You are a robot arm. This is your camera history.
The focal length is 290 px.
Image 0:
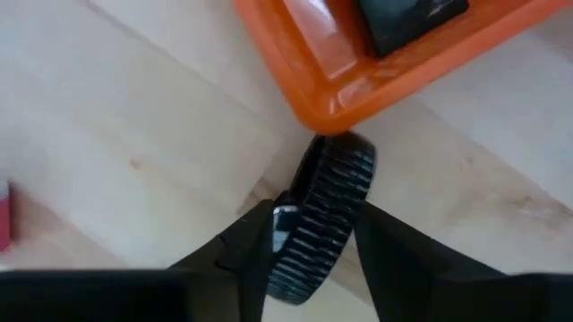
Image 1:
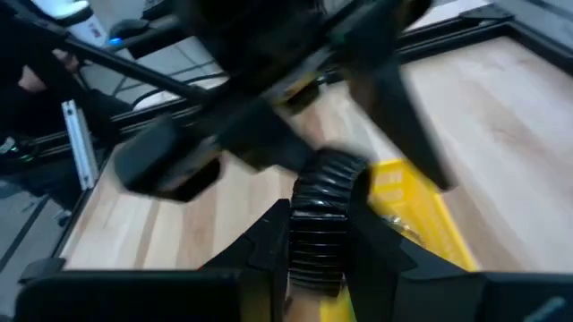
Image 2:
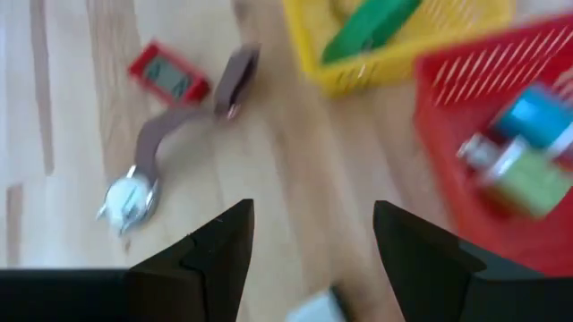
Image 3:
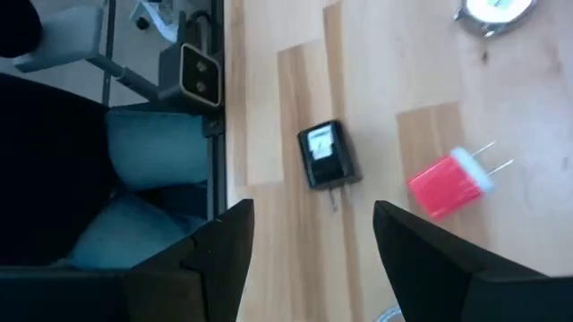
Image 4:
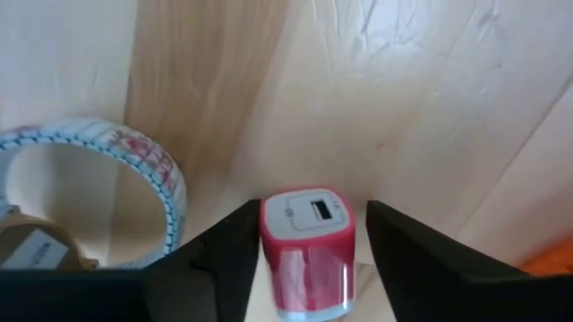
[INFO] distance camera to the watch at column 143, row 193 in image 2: 20.8 cm
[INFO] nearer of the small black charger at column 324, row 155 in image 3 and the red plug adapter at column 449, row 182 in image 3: the red plug adapter
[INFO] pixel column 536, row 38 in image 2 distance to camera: 15.3 cm
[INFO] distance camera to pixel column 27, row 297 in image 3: 3.6 cm
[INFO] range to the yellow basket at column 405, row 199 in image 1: 30.6 cm
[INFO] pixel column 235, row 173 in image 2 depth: 21.1 cm
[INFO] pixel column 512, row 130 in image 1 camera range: 34.5 cm
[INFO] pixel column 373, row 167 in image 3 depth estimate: 19.8 cm
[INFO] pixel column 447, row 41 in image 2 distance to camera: 15.0 cm
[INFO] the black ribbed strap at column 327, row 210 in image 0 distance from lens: 9.0 cm
